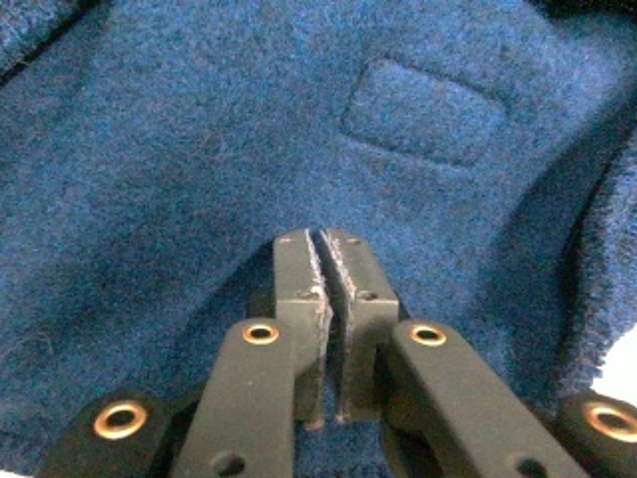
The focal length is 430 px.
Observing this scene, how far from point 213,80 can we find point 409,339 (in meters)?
0.07

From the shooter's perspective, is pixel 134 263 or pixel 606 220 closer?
pixel 134 263

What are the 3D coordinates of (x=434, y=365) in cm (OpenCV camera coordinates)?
(1.7, 1.9, 6.6)

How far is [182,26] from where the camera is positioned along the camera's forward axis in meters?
0.10

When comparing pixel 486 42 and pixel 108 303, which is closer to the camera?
pixel 108 303

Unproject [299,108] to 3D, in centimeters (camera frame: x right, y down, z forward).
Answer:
(-0.5, -3.2, 10.6)

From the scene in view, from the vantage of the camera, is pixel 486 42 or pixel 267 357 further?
pixel 486 42

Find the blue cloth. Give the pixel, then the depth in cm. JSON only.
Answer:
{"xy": [156, 200], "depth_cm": 9.6}

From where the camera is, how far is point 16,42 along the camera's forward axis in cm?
8.8

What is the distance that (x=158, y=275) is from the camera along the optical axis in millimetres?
102

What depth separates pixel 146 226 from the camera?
97mm

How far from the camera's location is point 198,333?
108 millimetres

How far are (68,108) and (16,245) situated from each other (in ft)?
0.11

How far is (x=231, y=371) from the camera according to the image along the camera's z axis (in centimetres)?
6.1

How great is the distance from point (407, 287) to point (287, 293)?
0.06m

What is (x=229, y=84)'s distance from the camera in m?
0.10

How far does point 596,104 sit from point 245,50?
109 mm

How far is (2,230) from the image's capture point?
9.0 cm
